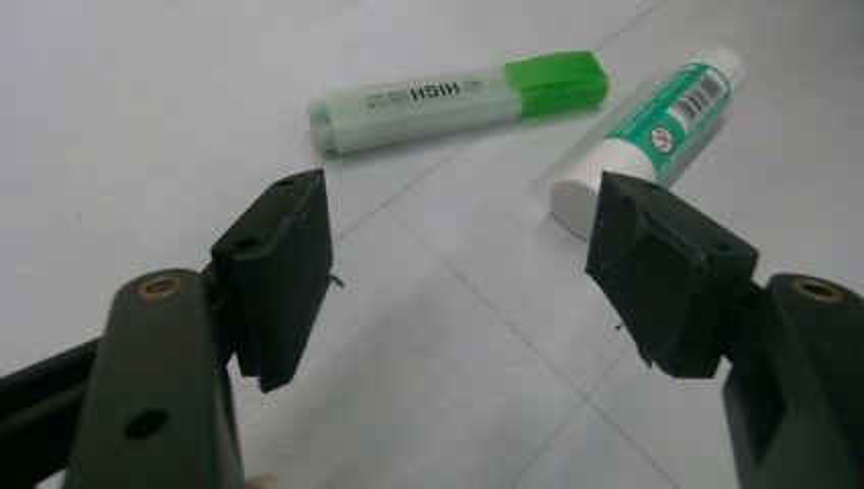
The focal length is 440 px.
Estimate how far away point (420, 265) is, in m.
0.151
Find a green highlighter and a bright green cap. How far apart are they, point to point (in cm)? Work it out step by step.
Green highlighter: pixel (373, 117), depth ≈ 16.4 cm
Bright green cap: pixel (559, 80), depth ≈ 17.6 cm
Gap in the image plane ≈ 7.4 cm
Depth gap = 17.6 − 16.4 = 1.2 cm
Distance = √(gap in the image plane² + depth gap²) = √(7.4² + 1.2²) = 7.5 cm
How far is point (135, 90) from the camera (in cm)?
18.4
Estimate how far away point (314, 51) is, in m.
0.198
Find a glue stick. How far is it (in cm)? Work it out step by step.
Pixel: (640, 151)
Opposite edges: (628, 116), (673, 166)
Size in the image = √((673 − 628)² + (166 − 116)²) = 67 px
Actual size ≈ 2.3 cm
Depth = focal length × actual size / size in the image = 440 × 2.3 / 67 = 15.1 cm
